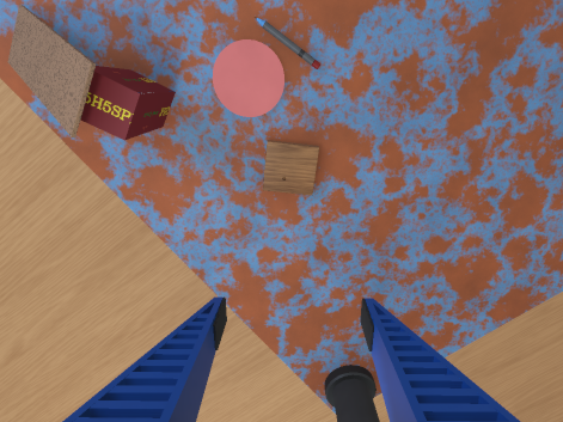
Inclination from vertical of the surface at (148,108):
0°
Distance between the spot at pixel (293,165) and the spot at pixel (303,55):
13.3 centimeters
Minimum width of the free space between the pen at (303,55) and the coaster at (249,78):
1.3 centimeters
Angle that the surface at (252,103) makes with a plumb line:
90°
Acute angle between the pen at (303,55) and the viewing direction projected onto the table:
54°
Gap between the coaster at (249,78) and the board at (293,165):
3.2 centimeters
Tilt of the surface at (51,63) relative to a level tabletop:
43°
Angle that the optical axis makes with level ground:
70°
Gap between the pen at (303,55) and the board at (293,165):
9.3 centimeters
